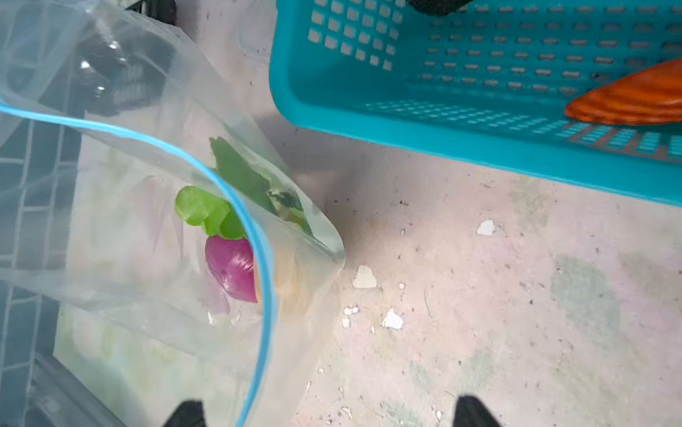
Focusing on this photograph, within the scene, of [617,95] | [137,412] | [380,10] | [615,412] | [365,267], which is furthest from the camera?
[137,412]

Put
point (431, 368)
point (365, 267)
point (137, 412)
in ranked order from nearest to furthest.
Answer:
point (431, 368), point (365, 267), point (137, 412)

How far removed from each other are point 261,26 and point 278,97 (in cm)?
18.6

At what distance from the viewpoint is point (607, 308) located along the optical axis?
26.5 cm

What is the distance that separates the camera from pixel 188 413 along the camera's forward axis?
0.091 meters

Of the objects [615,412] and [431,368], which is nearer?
[615,412]

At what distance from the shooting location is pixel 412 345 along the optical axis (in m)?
0.332

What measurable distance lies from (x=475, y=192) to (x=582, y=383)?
117 mm

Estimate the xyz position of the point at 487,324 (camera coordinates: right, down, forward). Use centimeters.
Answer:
(9.4, 6.5, 30.2)

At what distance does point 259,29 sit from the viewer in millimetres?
413

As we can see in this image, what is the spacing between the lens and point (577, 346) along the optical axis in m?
0.274

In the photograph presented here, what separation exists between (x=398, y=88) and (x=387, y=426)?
0.228m

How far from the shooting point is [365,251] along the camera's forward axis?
0.352 metres

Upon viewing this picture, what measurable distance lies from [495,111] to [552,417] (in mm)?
172

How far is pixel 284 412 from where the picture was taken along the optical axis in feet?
1.265

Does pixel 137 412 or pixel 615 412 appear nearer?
pixel 615 412

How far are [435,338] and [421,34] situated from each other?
0.200 meters

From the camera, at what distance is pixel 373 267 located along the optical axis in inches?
13.72

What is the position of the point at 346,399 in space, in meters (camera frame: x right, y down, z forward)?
(0.003, 0.132, 0.364)

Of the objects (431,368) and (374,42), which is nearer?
(374,42)

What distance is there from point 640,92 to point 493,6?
105mm

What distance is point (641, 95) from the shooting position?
0.750 ft

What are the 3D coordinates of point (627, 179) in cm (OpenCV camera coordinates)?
(10.3, -1.2, 16.7)
